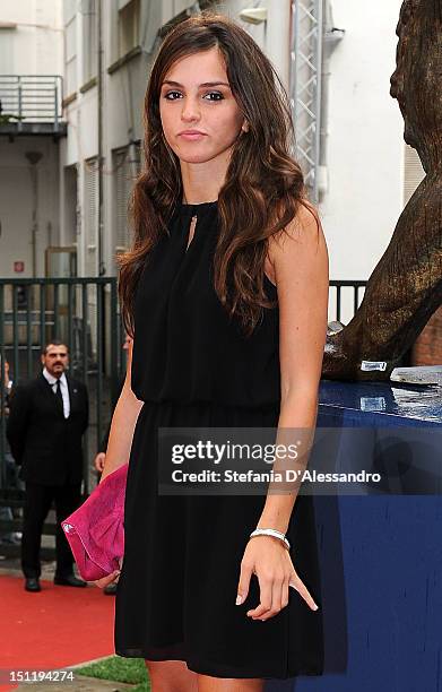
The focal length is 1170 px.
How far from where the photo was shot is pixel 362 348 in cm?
334

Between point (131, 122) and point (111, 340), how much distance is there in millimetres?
10180

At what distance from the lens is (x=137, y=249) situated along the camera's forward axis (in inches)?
93.2

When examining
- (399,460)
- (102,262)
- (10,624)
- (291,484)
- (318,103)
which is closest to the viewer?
(291,484)

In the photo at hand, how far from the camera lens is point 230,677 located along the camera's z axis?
2.06 meters

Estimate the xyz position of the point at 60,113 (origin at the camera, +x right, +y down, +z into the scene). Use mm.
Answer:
(-3522, -5097, 25688)

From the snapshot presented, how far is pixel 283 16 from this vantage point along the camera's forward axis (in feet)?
37.7

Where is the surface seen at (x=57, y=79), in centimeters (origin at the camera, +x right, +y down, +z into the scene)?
(-372, -605, 2659)

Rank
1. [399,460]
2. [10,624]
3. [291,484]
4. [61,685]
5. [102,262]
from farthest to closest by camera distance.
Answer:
[102,262] > [10,624] > [61,685] > [399,460] > [291,484]

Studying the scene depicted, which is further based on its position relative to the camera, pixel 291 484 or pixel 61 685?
pixel 61 685

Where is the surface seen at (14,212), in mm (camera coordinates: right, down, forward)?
(-4867, -3152, 27547)

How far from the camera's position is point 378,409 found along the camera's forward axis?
9.04ft

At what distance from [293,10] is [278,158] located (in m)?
9.46

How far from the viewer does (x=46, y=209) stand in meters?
27.4

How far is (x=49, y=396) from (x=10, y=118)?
19327mm

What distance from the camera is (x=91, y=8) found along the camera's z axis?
20781mm

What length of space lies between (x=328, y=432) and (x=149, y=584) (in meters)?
0.78

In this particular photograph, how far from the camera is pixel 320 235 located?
2.10 meters

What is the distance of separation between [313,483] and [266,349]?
715 millimetres

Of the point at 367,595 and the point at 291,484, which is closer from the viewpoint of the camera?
the point at 291,484

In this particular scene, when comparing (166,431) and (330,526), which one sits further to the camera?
(330,526)

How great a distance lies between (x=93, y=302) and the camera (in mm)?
17109

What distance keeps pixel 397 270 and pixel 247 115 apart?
3.76 feet
